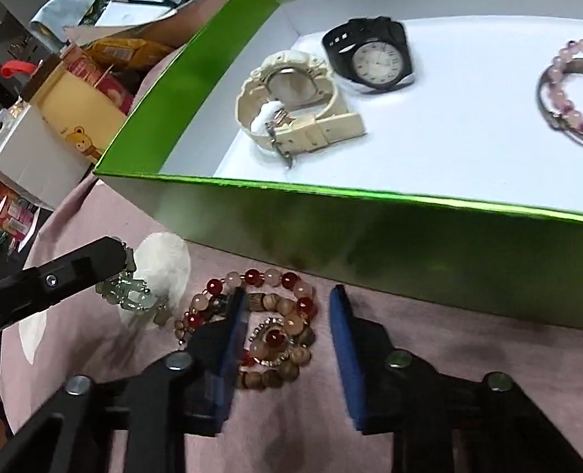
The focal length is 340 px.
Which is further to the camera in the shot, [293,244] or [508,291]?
[293,244]

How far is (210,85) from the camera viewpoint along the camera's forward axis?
0.199 metres

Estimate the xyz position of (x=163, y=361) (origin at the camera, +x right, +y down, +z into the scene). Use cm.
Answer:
(-3.2, 3.3, 7.8)

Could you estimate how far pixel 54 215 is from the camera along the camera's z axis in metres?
0.307

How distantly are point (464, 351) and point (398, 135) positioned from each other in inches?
4.30

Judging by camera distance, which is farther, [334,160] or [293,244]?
[334,160]

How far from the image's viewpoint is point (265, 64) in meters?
0.177

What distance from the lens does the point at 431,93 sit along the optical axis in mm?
163

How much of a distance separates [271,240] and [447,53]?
16.2 centimetres

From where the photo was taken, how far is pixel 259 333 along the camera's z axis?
0.141 meters

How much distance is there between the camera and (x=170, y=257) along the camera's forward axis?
0.672ft

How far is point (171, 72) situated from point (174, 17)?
9.31 inches

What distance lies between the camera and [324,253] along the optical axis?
110 millimetres

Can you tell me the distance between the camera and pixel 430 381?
0.072 metres

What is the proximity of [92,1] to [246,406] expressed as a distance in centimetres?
67.4

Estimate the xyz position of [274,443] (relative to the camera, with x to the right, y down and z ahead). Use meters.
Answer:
(-0.007, 0.086, 0.121)

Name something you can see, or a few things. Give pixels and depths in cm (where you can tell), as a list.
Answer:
- green bracelet (126, 293)
- box (459, 249): 7.0 cm
- cream watch (288, 106): 20.3 cm
- black watch (374, 59): 16.4 cm

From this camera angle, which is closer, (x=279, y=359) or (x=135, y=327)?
(x=279, y=359)
